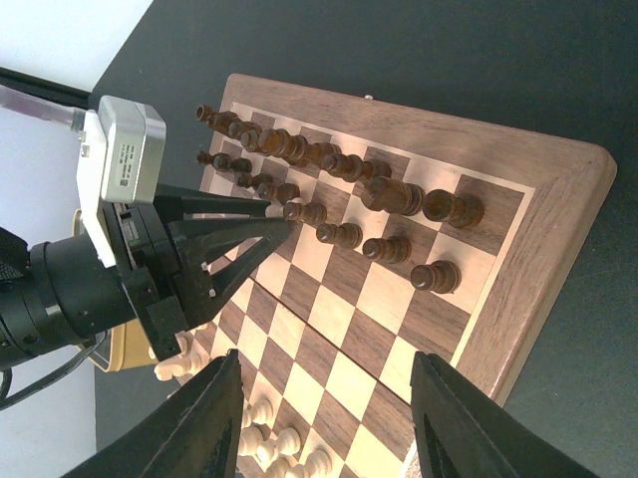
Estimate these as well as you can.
What's the depth of pixel column 568, row 245 in this frame?
1: 54.0 cm
2: 23.5 cm
3: 15.5 cm
4: 35.6 cm
Answer: 3: 15.5 cm
is pixel column 251, row 384 nearer to camera compared to pixel column 65, row 184
1: Yes
2: No
Answer: 1: Yes
Which is closer to where the photo was taken from, pixel column 86, row 342 or pixel column 301, row 26?
1: pixel column 301, row 26
2: pixel column 86, row 342
Answer: 2: pixel column 86, row 342
Tell me how far it is between pixel column 568, row 245 and pixel column 495, row 260.
1: 6.1 cm
2: 2.9 cm
3: 1.4 cm
Answer: 2: 2.9 cm
